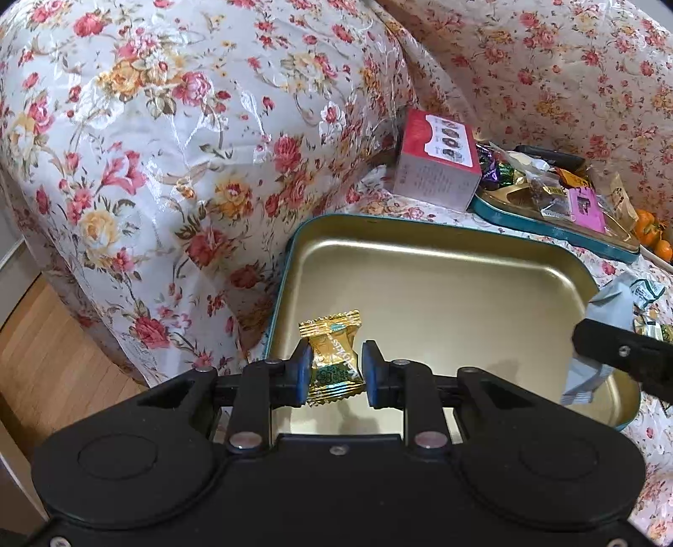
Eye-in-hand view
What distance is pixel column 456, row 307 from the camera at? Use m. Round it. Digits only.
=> 0.26
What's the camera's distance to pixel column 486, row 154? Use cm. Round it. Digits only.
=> 37
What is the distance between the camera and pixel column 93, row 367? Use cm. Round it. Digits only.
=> 77
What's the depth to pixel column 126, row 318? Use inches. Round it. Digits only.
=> 6
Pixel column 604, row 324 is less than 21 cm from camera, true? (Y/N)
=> Y
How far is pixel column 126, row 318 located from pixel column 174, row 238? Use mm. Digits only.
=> 57
